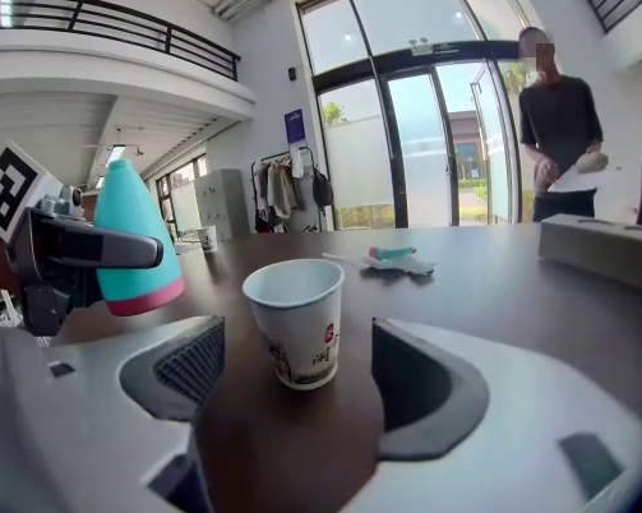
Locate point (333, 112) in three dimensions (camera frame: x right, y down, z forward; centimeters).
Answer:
(24.1, -202.9, 229.4)

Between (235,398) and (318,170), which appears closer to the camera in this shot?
(235,398)

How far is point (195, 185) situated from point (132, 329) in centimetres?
365.9

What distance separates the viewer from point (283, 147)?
243.0cm

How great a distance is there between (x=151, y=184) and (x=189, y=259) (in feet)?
21.615

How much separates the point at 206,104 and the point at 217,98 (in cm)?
19.8

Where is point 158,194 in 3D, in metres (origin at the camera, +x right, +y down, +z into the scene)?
(-5.193, -1.861, 4.639)

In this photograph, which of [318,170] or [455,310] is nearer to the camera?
[455,310]

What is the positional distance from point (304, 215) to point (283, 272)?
2.505 metres

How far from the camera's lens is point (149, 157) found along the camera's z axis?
128.51 inches

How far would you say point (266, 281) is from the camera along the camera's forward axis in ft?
0.527

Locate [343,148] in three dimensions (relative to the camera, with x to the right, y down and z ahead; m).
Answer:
(0.359, -1.503, 2.448)

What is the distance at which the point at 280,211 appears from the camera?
231.1 centimetres

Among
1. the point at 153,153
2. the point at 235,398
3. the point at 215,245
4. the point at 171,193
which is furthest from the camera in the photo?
the point at 171,193

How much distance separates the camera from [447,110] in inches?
69.61

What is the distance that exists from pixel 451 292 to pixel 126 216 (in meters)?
0.365

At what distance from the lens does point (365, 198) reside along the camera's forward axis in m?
2.606

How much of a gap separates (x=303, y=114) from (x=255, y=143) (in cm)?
91.2

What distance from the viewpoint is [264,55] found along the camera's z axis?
1.947 m

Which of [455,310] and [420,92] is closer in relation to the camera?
[455,310]

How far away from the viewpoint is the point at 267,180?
226.8cm

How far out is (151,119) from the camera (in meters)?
1.841

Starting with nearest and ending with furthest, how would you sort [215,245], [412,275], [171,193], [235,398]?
1. [235,398]
2. [412,275]
3. [215,245]
4. [171,193]
